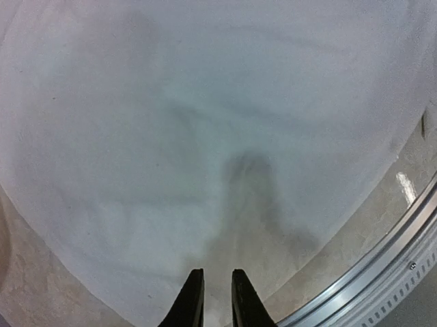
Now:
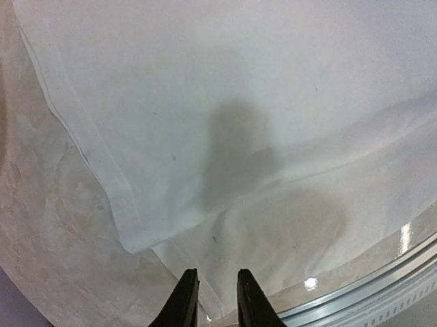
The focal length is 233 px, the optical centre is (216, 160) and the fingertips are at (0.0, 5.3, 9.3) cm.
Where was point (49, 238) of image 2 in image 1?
[55, 306]
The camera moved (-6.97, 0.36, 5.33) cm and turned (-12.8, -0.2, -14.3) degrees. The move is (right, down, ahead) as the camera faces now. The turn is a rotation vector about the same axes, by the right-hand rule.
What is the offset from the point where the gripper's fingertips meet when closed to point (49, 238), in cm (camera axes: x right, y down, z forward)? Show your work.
Same point in image 1: (55, 306)
Lens distortion: too large to triangulate
Estimated depth ≈ 17.7 cm
Right of the camera ≈ -16.3 cm
Down from the camera ≈ 7.6 cm
Offset = (right, down, depth) − fingertips = (-16.3, 7.6, 17.7) − (0.0, 5.3, 9.3) = (-16.3, 2.3, 8.4) cm
Would the fingertips close on that exact spot? no
